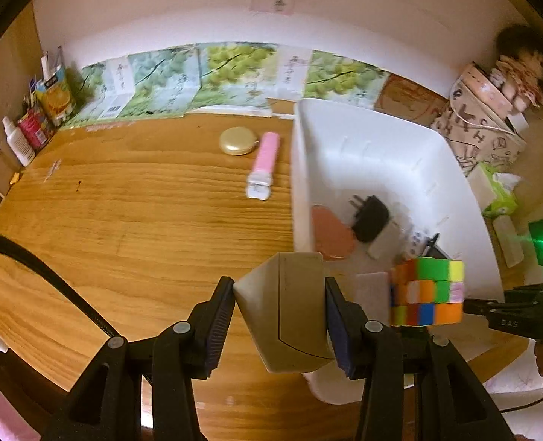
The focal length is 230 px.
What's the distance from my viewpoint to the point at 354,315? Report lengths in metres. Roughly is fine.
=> Close to 0.08 m.
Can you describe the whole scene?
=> A black gripper holds a tan, faceted object above a wooden table. To the right is a white bin holding a multicolored blocky object, a dark object and other items, while a small round tan item and a pink and white item lie on the table. A strip with green patterns and other assorted objects line the edges of the table.
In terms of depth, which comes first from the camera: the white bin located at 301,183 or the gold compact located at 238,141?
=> Pretty sure it's the white bin.
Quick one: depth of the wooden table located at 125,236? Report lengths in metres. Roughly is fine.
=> It's 0.24 m away.
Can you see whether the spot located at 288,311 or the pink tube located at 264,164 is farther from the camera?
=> The pink tube, I'd say.
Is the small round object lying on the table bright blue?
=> No, it's tan or gold.
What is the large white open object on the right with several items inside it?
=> A white bin
